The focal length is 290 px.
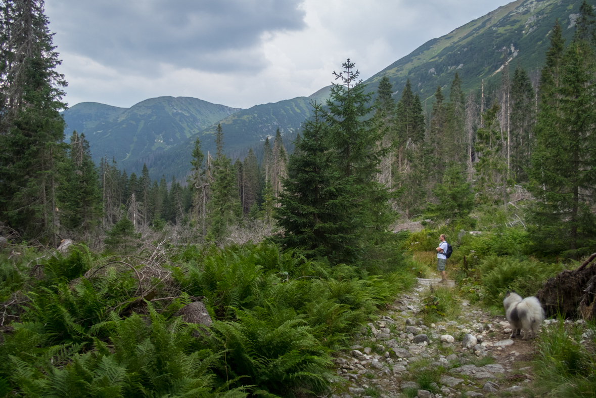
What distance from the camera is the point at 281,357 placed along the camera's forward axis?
3434 millimetres

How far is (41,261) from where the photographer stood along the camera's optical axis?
607 cm

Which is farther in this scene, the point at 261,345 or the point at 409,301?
the point at 409,301

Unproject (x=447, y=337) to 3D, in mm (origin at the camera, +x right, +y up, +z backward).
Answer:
(2832, -2622, -5559)

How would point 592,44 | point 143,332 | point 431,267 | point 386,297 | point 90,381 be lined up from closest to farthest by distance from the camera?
1. point 90,381
2. point 143,332
3. point 386,297
4. point 431,267
5. point 592,44

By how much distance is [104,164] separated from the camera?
5881cm

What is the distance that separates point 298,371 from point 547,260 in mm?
10480

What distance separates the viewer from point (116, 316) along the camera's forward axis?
12.1 ft

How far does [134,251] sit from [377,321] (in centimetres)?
729

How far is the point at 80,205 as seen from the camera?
27.0 m

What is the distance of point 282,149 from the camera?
169 ft

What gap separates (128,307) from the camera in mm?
4633

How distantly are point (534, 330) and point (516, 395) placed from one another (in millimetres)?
2128

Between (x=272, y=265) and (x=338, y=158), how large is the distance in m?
4.96

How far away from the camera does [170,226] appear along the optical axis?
89.1ft

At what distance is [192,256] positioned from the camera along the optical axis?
24.4ft

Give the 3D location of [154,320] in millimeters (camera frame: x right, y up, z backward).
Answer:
(-1627, -1386, -3340)

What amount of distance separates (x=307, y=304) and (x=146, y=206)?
66514 millimetres

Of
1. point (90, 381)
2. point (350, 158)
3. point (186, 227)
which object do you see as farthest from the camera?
point (186, 227)

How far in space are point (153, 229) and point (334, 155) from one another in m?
20.7

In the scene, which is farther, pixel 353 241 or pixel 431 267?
pixel 431 267

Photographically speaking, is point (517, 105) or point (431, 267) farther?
point (517, 105)

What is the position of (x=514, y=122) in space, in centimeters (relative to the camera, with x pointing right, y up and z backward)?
(3692, 1308, -5000)
